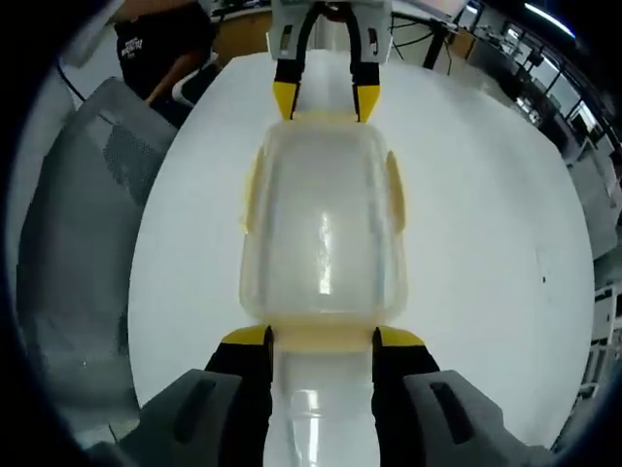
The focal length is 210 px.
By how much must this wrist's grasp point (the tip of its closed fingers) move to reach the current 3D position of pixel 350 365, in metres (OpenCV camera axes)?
(0.016, 0.054, 0.022)

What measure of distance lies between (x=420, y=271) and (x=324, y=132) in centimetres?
16.2

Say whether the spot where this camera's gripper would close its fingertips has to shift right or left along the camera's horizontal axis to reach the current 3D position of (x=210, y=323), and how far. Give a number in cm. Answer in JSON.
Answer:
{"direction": "left", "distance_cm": 11.0}

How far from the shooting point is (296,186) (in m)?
0.18

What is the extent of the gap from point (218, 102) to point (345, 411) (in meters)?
0.44

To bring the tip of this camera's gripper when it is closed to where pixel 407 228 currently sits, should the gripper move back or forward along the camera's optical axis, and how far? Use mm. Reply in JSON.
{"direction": "forward", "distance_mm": 61}

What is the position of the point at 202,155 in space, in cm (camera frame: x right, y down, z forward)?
(-14.7, -10.3, 21.5)

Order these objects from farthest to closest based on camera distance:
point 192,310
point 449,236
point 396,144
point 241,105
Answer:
point 241,105, point 396,144, point 449,236, point 192,310

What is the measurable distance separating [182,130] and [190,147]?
57mm

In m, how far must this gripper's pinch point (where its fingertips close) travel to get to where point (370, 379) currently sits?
0.08

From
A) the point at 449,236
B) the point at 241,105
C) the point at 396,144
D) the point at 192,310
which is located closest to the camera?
the point at 192,310

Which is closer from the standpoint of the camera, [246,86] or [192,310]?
[192,310]

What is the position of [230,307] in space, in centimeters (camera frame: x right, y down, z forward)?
(-7.8, 6.3, 16.3)

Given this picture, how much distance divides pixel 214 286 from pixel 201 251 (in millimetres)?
38

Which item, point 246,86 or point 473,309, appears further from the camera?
point 246,86

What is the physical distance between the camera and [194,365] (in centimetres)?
14.3

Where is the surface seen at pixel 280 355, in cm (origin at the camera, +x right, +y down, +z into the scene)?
(-3.2, 10.0, 15.2)

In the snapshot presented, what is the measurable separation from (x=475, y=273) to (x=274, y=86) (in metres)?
0.27

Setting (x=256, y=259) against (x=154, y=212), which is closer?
(x=256, y=259)

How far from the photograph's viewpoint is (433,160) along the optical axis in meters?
0.22

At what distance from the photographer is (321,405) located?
0.450 feet

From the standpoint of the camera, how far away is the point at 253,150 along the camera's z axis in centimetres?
21.5

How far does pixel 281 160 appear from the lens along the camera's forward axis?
0.596 feet

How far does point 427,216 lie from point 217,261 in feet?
0.70

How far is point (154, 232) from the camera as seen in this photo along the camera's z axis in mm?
183

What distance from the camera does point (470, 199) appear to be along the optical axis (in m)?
0.20

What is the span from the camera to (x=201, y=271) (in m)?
0.17
